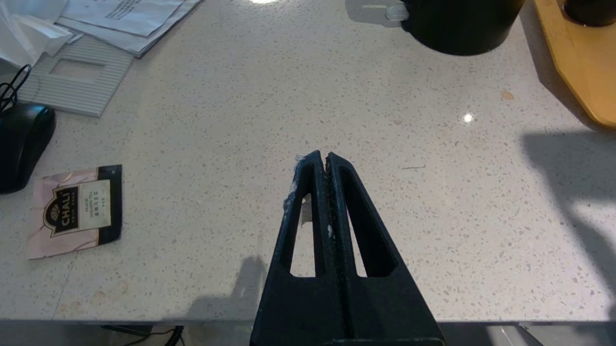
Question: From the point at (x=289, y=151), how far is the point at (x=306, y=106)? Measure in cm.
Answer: 6.6 centimetres.

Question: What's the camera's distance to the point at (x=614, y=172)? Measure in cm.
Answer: 38.1 centimetres.

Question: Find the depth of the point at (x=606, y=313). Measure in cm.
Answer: 32.0 centimetres.

